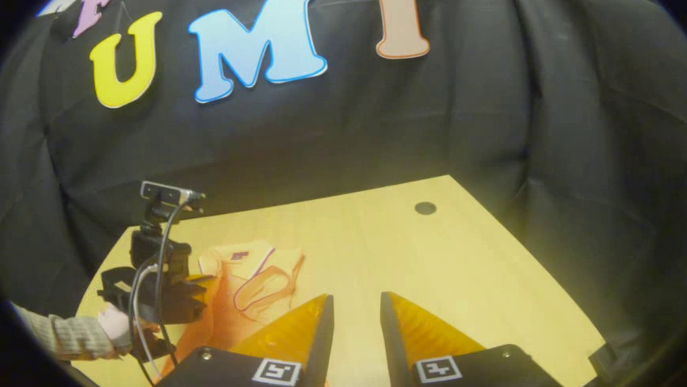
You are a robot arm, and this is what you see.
A straight line from pixel <257, 38> to the black cloth wall at <497, 109> would be 0.686 metres long.
The estimated distance from pixel <202, 139> to pixel <478, 180> is 0.823 metres.
Relative to the camera, pixel <514, 47> sits at a depth of 0.489 metres.
Of pixel <395, 197> and pixel <265, 308>, the more distant from the viewpoint is pixel <395, 197>.
Of pixel <257, 38> and the black cloth wall at <497, 109>, the one with the larger depth is the black cloth wall at <497, 109>.
As far as I can tell, pixel <472, 159> is 0.667 metres from the camera.
